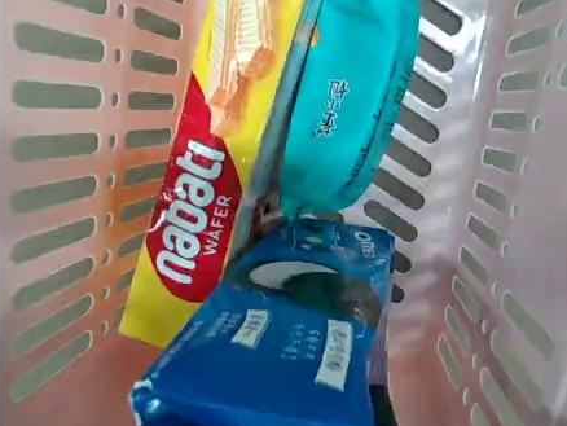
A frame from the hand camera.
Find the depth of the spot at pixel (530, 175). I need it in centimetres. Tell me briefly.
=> Looks like 18.2 centimetres.
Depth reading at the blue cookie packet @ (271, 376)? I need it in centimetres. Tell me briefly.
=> About 12.4 centimetres.
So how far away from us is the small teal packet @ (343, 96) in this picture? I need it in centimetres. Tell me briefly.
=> About 21.5 centimetres.
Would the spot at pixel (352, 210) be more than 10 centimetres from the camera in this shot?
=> yes
